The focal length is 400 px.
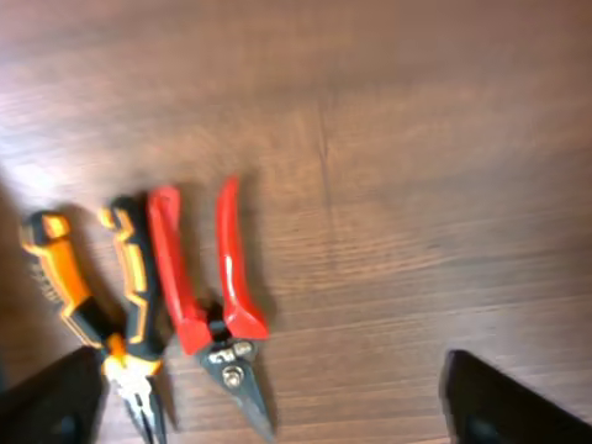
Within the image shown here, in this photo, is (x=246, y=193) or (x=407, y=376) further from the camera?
(x=407, y=376)

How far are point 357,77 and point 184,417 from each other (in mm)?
228

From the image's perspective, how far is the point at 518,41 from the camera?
0.205 meters

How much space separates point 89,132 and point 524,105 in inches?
9.00

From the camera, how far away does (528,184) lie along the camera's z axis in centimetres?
22.3

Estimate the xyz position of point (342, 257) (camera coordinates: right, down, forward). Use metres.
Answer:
(0.026, 0.020, 0.229)

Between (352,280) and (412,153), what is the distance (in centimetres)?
7.8

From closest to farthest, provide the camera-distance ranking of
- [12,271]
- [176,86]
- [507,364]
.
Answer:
[176,86], [12,271], [507,364]

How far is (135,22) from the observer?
0.193 metres

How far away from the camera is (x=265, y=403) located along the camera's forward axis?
0.824 ft

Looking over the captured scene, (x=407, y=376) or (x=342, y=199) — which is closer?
(x=342, y=199)

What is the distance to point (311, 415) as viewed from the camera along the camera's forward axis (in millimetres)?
255

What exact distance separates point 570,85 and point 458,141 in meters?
0.062

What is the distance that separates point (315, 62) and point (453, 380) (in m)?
0.162

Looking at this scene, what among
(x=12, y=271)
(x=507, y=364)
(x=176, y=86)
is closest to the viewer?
(x=176, y=86)

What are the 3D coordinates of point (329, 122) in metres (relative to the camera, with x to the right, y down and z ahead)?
(0.017, -0.052, 0.210)

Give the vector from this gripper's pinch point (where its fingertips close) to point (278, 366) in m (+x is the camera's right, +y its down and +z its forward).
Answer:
(-0.006, 0.054, 0.150)

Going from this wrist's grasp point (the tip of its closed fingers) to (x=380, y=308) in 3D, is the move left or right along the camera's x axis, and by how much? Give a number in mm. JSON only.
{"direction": "right", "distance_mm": 54}

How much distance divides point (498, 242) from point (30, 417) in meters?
0.231

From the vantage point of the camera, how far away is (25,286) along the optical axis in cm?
22.5

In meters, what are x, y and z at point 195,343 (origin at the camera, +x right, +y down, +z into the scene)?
(-0.057, 0.069, 0.225)

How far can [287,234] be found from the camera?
224 millimetres

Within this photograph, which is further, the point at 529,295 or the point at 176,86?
the point at 529,295

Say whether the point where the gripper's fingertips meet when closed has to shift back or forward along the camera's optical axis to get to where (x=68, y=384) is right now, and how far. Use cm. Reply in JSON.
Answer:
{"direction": "back", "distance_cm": 1.8}

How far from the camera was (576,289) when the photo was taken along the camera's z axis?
240 mm

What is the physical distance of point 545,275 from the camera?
0.777ft

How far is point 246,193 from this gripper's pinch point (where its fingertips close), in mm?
134
